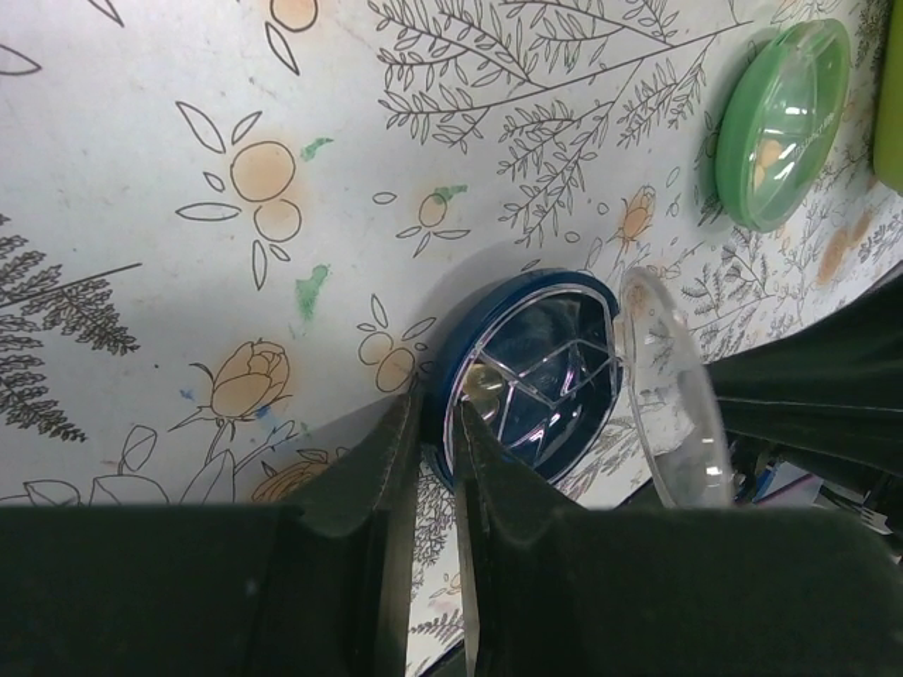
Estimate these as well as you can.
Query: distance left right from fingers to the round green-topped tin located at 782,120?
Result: Should be 13.1 centimetres to the right.
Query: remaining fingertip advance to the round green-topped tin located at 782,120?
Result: Roughly 11.7 centimetres.
